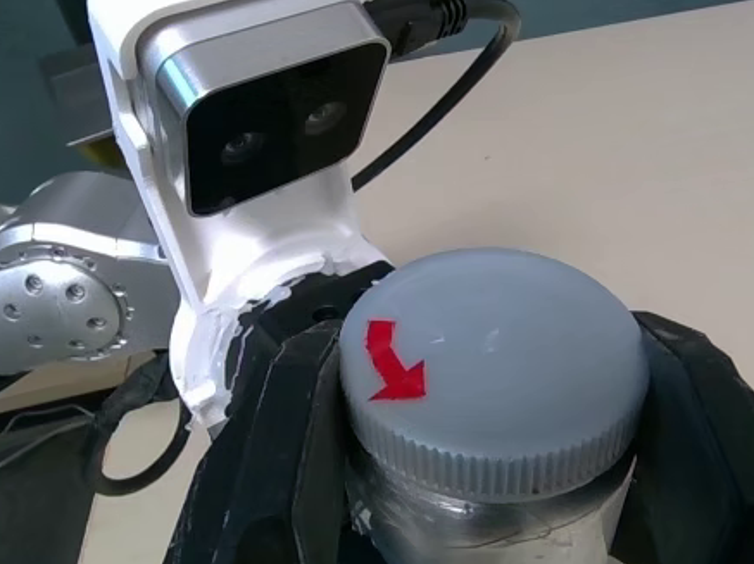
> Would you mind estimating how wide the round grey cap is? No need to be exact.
5 centimeters
